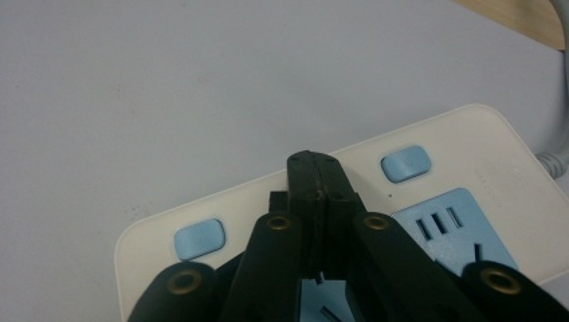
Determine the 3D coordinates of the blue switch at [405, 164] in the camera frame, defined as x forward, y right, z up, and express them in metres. (0.112, 0.047, -0.001)
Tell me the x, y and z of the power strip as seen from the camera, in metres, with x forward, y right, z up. (0.115, 0.069, 0.003)
